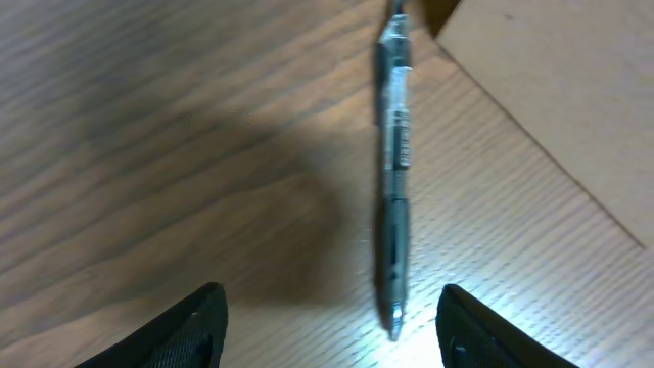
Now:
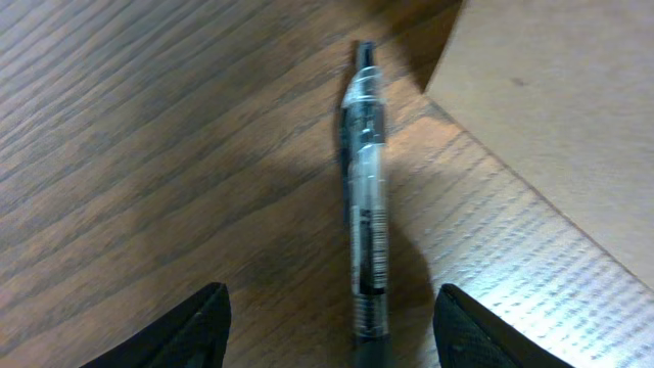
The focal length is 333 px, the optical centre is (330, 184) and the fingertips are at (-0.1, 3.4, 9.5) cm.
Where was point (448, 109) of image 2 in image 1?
[452, 50]
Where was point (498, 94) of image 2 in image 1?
[492, 29]
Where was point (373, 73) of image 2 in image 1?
[404, 19]
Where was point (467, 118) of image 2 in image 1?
[466, 54]
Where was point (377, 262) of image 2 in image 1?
[403, 147]
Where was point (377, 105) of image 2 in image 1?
[407, 41]
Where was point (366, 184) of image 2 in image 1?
[397, 95]
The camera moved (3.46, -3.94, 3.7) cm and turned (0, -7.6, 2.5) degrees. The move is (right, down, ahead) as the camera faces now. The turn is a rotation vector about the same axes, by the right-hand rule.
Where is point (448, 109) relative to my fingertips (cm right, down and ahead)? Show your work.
Same point in image 1: (452, 50)
Lens distortion: small
Without the rotation = (452, 50) rotated by (0, 7.6, -2.5) degrees = (498, 36)
Shift in y = 36 - 109 = -73 px
Pixels from centre = 36 - 184 = -148 px
Depth = (focal length · move down - pixels from centre · move ahead) / shift = (333 · (-3.94) - (-148) · 3.7) / (-73) = (-1312.02 - (-547.6)) / (-73) = -764.42 / (-73) = 10.5 cm
Right of the camera = (x - centre x) · depth / focal length = (448 - 330) · 10.5 / 333 = 3.7 cm
Down from the camera = (y - centre y) · depth / focal length = (109 - 184) · 10.5 / 333 = -2.4 cm
Offset = (right, down, depth) - fingertips = (3.7, -2.4, 10.5) - (-0.1, 3.4, 9.5) = (3.8, -5.8, 1.0) cm
Between the fingers? no
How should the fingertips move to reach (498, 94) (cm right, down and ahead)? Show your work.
Same point in image 1: (492, 29)
Lens distortion: small
Without the rotation = (492, 29) rotated by (0, 7.6, -2.5) degrees = (543, 9)
Shift in y = 9 - 94 = -85 px
Pixels from centre = 9 - 184 = -175 px
Depth = (focal length · move down - pixels from centre · move ahead) / shift = (333 · (-3.94) - (-175) · 3.7) / (-85) = (-1312.02 - (-647.5)) / (-85) = -664.52 / (-85) = 7.8 cm
Right of the camera = (x - centre x) · depth / focal length = (498 - 330) · 7.8 / 333 = 3.9 cm
Down from the camera = (y - centre y) · depth / focal length = (94 - 184) · 7.8 / 333 = -2.1 cm
Offset = (right, down, depth) - fingertips = (3.9, -2.1, 7.8) - (-0.1, 3.4, 9.5) = (4.0, -5.5, -1.7) cm
Between the fingers? no
